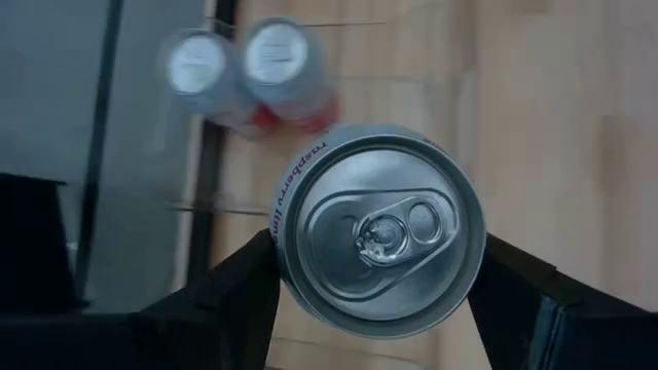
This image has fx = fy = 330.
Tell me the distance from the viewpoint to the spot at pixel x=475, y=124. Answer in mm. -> 331 millimeters
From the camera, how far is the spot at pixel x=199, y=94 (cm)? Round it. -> 25 centimeters
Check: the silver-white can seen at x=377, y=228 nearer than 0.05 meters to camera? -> no
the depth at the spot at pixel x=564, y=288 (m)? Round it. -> 0.07 meters
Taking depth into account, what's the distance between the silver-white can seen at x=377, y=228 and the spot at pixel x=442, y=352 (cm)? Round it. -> 28 centimeters
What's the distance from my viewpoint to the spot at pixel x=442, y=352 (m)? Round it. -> 0.31 meters
